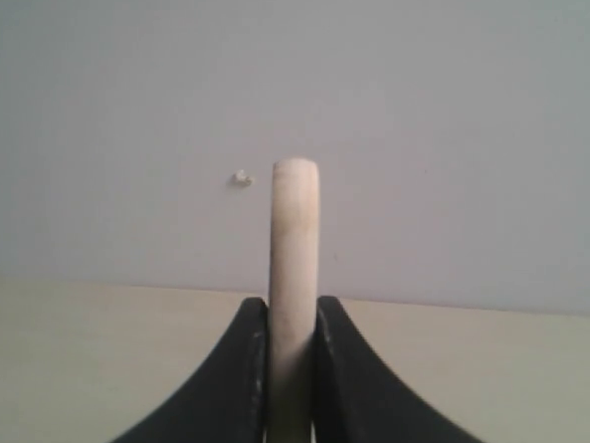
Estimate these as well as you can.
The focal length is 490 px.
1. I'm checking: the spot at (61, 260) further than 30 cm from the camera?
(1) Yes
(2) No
1
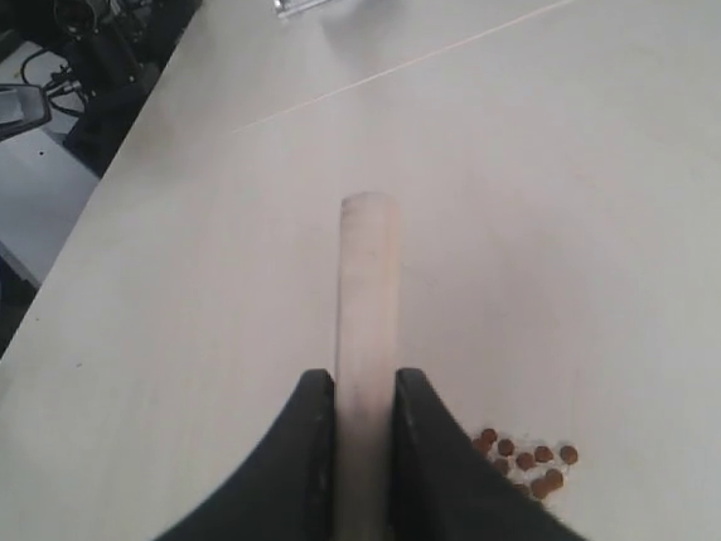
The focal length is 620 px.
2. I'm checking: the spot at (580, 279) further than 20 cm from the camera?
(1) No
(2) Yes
2
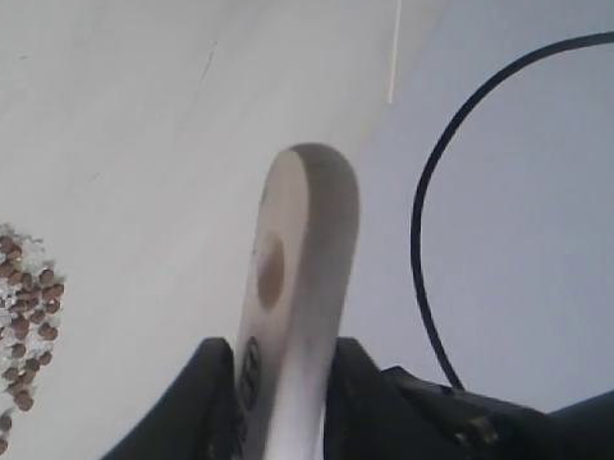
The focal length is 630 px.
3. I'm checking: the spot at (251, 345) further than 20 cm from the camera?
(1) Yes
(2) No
2
